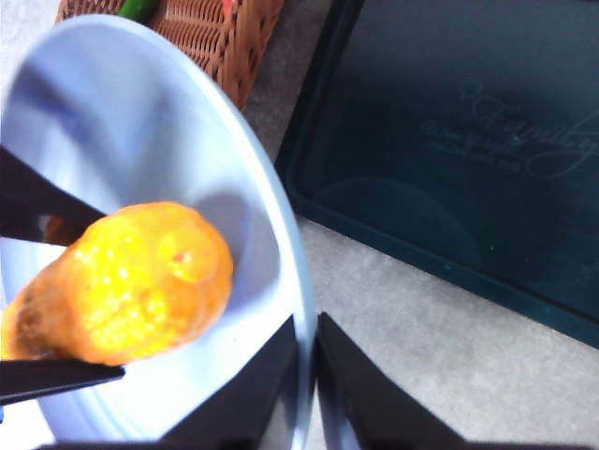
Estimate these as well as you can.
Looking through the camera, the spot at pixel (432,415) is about 71 mm away.
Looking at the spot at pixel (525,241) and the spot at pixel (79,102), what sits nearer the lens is the spot at pixel (79,102).
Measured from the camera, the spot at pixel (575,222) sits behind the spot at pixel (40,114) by 34 mm.
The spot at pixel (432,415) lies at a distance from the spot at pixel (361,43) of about 247 mm.
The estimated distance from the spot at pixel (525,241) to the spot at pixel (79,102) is 207 mm.
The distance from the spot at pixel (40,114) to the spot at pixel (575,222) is 237 mm.
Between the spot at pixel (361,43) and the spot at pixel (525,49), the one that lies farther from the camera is the spot at pixel (361,43).
